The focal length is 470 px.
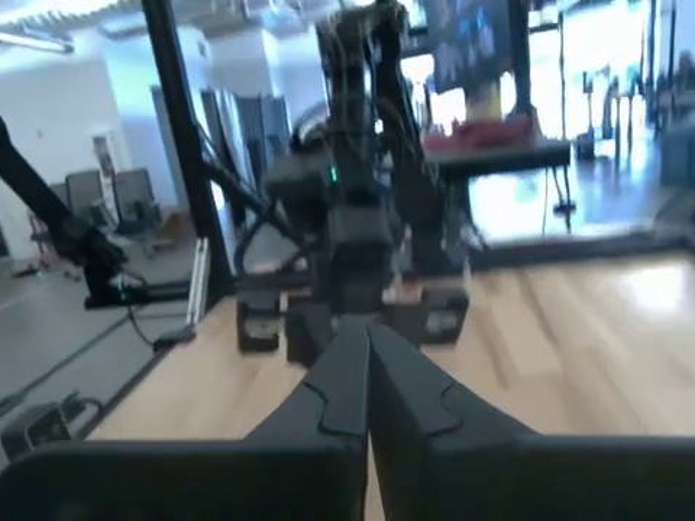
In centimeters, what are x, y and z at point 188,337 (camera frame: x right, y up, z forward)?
(-22.5, -11.0, 65.5)

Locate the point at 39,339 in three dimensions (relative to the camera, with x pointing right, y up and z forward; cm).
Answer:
(-206.9, -53.0, 303.5)

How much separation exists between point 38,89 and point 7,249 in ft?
5.62

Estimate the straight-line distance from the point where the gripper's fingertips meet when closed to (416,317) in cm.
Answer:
26.2

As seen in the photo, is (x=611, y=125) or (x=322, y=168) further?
(x=611, y=125)

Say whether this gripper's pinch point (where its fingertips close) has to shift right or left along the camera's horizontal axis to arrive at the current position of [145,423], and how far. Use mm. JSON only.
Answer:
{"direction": "left", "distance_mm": 210}

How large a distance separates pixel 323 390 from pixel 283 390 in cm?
44.3

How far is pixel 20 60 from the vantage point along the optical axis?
4.36 metres

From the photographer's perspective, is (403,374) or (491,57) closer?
(403,374)

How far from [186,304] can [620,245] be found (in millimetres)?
700

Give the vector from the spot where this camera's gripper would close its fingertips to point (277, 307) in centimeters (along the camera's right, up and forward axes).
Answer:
(-6.0, -1.7, 25.8)

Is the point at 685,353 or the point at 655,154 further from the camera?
the point at 655,154

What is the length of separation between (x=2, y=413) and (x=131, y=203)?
250.1 centimetres

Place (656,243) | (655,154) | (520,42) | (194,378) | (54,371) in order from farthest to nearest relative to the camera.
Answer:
1. (655,154)
2. (54,371)
3. (520,42)
4. (656,243)
5. (194,378)

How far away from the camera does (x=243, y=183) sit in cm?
79.6

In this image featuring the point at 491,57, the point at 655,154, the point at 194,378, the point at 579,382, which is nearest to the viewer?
the point at 579,382

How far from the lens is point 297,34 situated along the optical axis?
4561mm

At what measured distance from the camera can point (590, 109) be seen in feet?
13.67

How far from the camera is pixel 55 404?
16.67 inches

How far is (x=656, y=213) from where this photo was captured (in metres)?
3.07

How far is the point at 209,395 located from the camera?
19.76 inches

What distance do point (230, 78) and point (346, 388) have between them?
195.86 inches

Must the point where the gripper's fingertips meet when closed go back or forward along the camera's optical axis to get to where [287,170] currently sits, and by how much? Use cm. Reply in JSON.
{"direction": "forward", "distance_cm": 28.7}

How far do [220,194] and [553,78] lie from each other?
4.11 m

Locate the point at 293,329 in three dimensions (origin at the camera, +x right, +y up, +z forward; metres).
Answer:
(-0.042, -0.053, 0.360)

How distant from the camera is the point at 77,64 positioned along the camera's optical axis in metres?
4.49

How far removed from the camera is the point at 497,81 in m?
1.03
